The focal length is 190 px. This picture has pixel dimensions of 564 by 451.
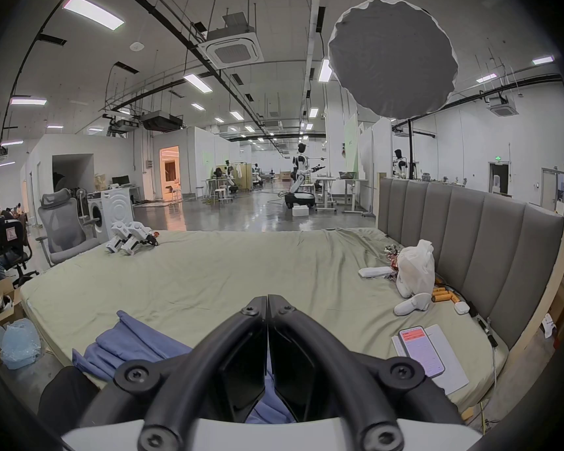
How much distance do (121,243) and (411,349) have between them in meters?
1.507

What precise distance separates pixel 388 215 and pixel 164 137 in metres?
8.530

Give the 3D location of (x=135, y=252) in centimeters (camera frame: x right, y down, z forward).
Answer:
(-85.6, 17.3, 86.8)

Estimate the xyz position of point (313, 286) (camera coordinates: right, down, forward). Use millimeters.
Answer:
(111, 212, 627)

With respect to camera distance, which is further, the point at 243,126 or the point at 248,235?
the point at 243,126

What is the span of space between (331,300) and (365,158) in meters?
3.845

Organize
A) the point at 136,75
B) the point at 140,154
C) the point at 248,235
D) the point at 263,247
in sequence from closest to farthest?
1. the point at 263,247
2. the point at 248,235
3. the point at 136,75
4. the point at 140,154

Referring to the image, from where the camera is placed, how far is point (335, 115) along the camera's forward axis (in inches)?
211.16

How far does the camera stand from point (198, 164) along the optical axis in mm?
6571

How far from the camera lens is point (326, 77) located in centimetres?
371.2

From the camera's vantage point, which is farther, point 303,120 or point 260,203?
point 303,120

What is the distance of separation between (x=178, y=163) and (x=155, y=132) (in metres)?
2.023

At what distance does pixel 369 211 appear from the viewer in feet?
11.766

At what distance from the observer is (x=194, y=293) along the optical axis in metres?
0.573

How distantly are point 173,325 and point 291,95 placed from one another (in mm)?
8701

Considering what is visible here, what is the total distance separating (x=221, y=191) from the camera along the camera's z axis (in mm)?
5693

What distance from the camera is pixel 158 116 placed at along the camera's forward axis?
16.279ft

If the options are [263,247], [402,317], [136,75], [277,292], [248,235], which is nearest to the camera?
[402,317]

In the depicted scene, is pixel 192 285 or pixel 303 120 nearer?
pixel 192 285

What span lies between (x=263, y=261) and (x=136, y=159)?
27.380 ft

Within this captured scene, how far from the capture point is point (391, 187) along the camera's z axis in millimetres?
955

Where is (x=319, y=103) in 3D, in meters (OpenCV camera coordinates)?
(1.546, -4.722, 6.164)

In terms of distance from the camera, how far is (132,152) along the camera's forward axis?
231.68 inches
